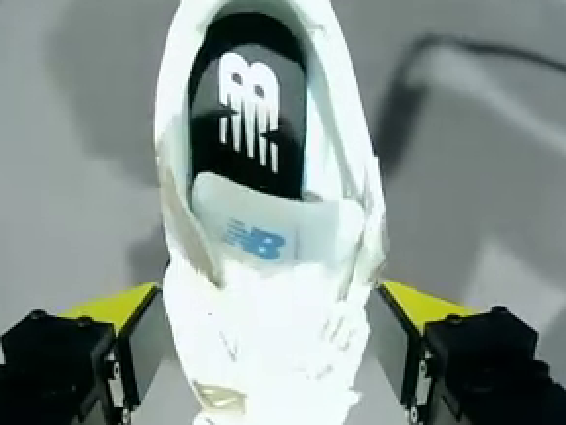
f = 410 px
[request] What distance is the black insole near (251, 106) from the camera at?
Options: 43.7 cm | 19.9 cm
[reply] 19.9 cm
[request] I want to know how far the surface at (500, 18) is from the camera.
Options: 24.5 cm | 49.4 cm
[reply] 24.5 cm
[request] Depth-wise, how much farther is the surface at (141, 181) than the surface at (57, 351)?
Options: 10.4 cm | 41.8 cm | 26.3 cm | 16.5 cm
[reply] 16.5 cm
[request] If I'm looking through this camera, how far away is the surface at (549, 49)?
Options: 25.4 cm | 52.7 cm | 36.6 cm
[reply] 25.4 cm
[request] Need the farther of the surface at (57, 124) and the surface at (265, 63) from the camera.
Options: the surface at (57, 124) | the surface at (265, 63)
[reply] the surface at (57, 124)
[request] For the log: distance between the surface at (500, 18) and the black insole near (251, 106)?
Options: 4.0 cm | 6.7 cm | 19.7 cm | 11.5 cm
[reply] 19.7 cm
[request] Give the depth of the surface at (441, 4) relative to the camera.
Options: 62.4 cm | 38.6 cm | 23.8 cm
[reply] 23.8 cm
